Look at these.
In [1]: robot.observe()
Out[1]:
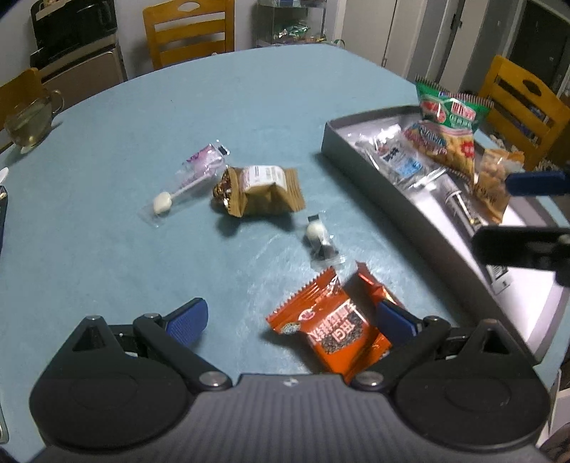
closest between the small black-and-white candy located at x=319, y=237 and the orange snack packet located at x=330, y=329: orange snack packet
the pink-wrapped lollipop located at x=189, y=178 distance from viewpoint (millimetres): 226
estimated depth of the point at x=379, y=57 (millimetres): 2161
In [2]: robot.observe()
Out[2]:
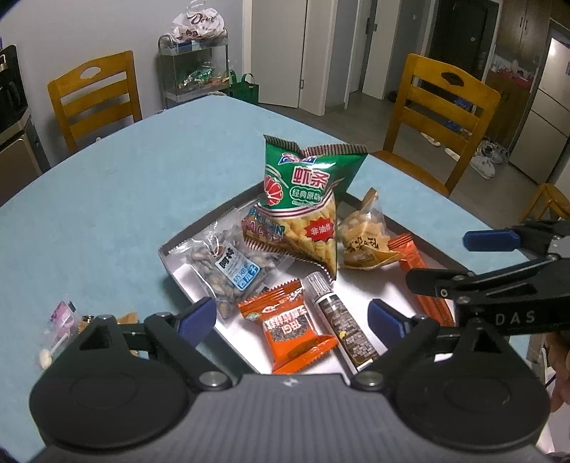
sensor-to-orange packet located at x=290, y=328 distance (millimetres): 199
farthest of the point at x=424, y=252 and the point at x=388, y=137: point at x=388, y=137
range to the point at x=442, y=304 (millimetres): 213
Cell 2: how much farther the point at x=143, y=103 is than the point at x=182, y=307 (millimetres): 978
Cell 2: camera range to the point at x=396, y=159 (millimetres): 1113
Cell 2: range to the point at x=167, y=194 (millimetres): 337
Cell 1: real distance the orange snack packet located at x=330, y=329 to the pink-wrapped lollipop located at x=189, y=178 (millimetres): 176
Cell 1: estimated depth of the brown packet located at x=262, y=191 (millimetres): 208
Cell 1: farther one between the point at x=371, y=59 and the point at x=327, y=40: point at x=371, y=59
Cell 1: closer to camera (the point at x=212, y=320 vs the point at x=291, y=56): point at x=212, y=320
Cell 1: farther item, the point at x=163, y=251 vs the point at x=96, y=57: point at x=96, y=57
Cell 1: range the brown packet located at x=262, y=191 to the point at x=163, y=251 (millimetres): 97
